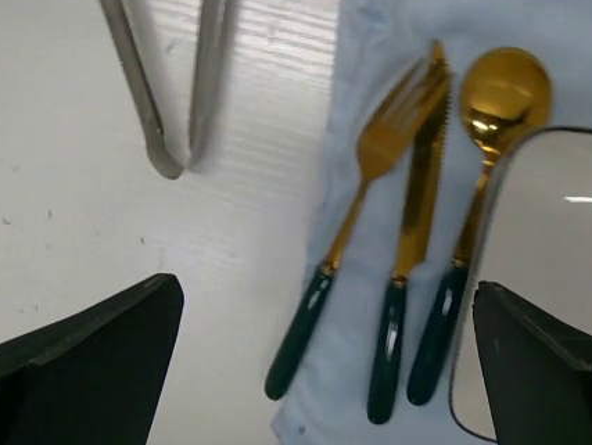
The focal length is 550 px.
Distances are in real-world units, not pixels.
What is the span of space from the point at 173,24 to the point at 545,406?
23.3cm

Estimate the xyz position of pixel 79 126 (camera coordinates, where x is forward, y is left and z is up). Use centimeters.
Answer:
(28.3, 10.8, 4.8)

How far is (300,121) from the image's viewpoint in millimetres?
261

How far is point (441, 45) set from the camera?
0.237 m

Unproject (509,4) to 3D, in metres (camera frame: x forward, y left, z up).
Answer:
(0.228, -0.092, 0.094)

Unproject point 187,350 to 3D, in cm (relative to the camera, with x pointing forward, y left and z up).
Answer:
(30.7, 5.9, -7.1)

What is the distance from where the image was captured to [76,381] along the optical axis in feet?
0.327

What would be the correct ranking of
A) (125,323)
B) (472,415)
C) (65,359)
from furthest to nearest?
(472,415) > (125,323) > (65,359)

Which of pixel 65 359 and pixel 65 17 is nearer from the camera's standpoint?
pixel 65 359

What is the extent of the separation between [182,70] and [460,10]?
131 mm

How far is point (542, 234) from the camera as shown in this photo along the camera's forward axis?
0.759 feet

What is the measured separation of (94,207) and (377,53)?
0.542 feet

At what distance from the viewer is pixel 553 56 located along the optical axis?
0.231 metres

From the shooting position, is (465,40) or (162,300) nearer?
(162,300)

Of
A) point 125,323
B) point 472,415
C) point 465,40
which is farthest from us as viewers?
point 472,415

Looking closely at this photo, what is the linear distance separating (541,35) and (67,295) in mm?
276

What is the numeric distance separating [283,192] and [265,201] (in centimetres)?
1.1

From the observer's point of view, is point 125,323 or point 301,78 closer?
point 125,323

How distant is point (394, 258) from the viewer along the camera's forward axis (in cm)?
26.5

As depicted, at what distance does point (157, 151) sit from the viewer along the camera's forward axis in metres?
0.278

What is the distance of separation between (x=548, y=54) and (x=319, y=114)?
0.106 metres

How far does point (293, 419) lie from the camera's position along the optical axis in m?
0.301

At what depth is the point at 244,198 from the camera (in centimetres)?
27.7
